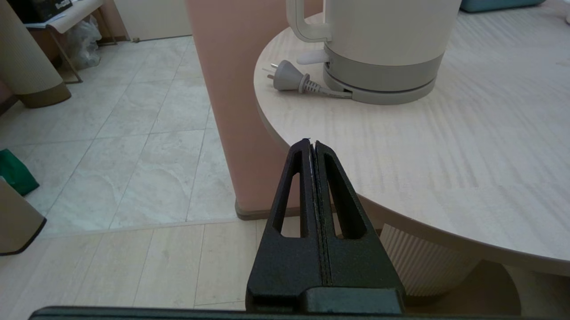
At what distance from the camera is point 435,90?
1.179ft

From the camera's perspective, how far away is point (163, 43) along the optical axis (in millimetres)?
2344

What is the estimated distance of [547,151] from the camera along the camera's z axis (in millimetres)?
274

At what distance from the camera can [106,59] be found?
217.4 centimetres

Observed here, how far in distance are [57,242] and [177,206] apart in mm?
454

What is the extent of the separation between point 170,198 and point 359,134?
3.517ft

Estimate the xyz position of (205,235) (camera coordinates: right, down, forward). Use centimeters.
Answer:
(-29.9, 27.1, 107.1)

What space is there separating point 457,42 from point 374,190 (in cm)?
35.5

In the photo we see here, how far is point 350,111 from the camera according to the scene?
0.33 meters

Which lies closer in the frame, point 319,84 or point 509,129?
point 509,129

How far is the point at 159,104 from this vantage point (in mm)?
1706

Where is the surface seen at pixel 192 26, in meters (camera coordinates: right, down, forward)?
(-0.209, -0.299, 0.641)

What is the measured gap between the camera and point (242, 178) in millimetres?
980

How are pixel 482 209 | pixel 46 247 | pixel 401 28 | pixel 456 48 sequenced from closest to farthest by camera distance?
pixel 482 209
pixel 401 28
pixel 456 48
pixel 46 247

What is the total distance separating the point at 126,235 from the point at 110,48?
6.182ft

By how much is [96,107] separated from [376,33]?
6.221 feet

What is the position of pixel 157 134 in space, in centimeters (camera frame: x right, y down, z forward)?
(-67.2, -14.6, 151.1)

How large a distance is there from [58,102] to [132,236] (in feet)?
4.12

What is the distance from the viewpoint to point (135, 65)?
2085 millimetres

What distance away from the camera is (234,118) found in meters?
0.81

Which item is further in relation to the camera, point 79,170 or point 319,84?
point 79,170

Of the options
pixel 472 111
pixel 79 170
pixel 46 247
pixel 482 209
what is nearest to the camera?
pixel 482 209

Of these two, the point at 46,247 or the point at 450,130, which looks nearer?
the point at 450,130
